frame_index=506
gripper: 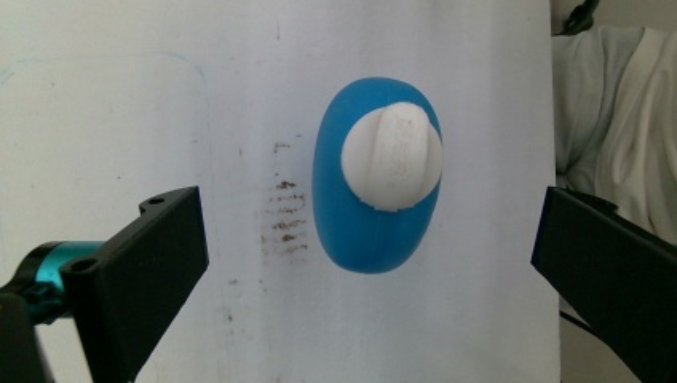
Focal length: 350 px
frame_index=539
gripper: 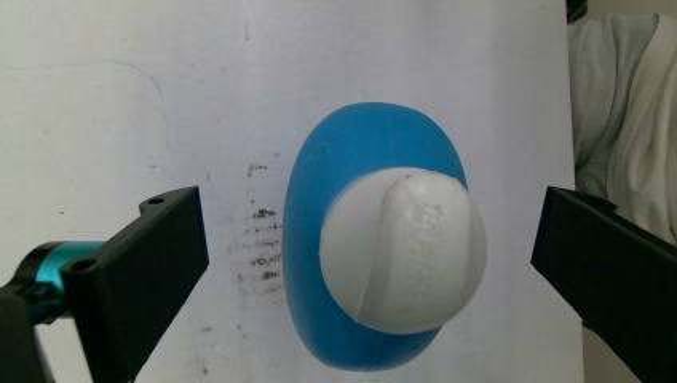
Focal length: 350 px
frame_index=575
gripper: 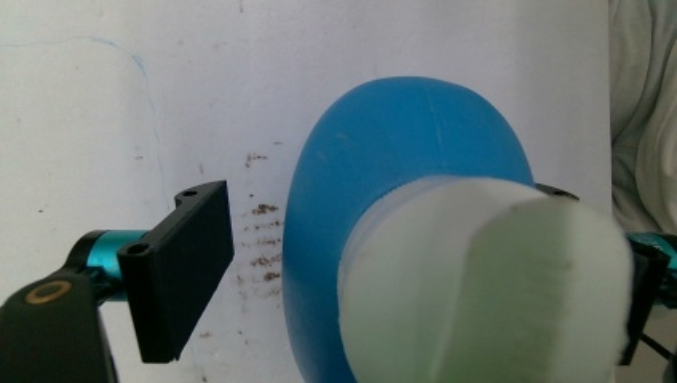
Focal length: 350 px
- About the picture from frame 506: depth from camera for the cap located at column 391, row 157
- 10.2 cm
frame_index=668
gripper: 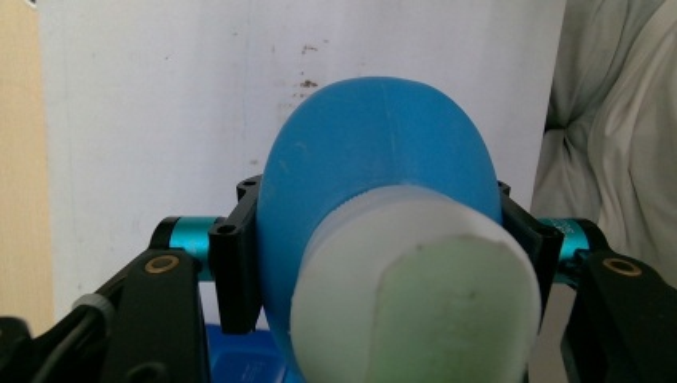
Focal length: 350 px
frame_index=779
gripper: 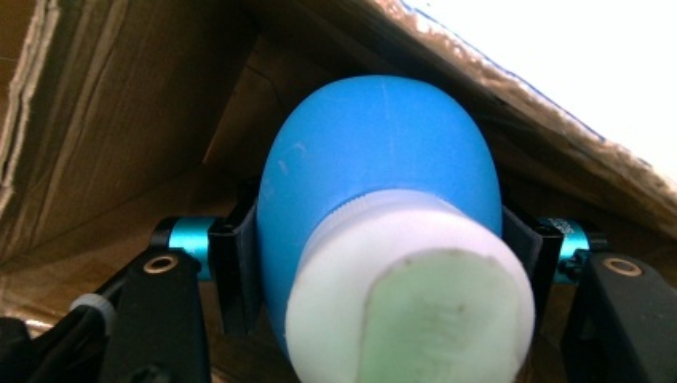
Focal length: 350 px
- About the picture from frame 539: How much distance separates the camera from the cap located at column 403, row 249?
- 5.7 cm
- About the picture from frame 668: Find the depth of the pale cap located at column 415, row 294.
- 5.4 cm
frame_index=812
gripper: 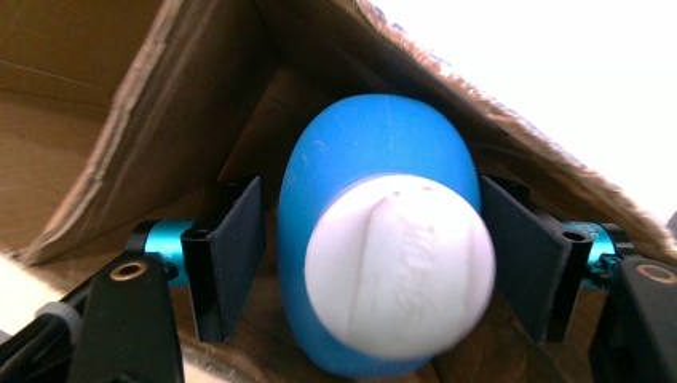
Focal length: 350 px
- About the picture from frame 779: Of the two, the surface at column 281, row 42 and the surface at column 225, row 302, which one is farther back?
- The surface at column 281, row 42
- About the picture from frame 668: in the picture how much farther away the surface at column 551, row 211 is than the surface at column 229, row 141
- 12.1 cm
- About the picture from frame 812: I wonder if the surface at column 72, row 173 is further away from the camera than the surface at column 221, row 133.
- No
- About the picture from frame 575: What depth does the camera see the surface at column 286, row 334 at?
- 23.5 cm
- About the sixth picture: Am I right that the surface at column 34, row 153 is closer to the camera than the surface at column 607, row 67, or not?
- Yes
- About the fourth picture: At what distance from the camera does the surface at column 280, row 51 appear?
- 33.5 cm
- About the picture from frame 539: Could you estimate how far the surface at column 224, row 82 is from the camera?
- 24.5 cm
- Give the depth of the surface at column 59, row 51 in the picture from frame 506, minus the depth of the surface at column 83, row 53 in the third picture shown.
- 7.4 cm
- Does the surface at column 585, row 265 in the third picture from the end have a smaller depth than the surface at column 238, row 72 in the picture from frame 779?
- Yes
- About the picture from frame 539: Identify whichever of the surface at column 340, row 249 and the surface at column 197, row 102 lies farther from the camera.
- The surface at column 197, row 102
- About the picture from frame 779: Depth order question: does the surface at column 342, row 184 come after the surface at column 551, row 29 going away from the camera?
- No
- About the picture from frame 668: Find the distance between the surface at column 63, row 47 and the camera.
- 33.4 cm
